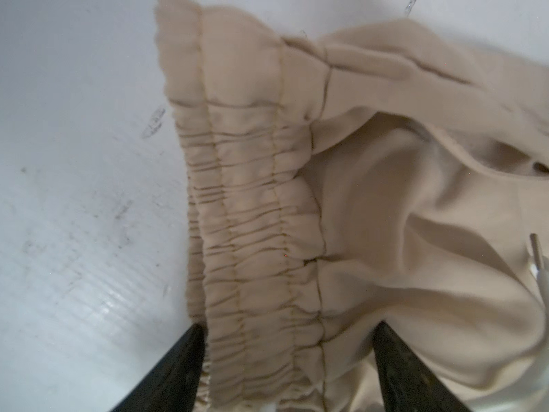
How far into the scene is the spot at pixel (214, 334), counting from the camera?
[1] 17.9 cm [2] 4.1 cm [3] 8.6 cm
[3] 8.6 cm
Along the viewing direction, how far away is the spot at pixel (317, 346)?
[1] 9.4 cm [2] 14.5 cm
[1] 9.4 cm
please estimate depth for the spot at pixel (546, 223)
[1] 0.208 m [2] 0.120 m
[2] 0.120 m
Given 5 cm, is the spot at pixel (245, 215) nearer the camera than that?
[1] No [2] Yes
[1] No
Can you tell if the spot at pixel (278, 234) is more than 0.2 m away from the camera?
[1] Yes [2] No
[2] No
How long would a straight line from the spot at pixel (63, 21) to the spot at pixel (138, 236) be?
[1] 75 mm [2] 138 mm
[1] 75 mm
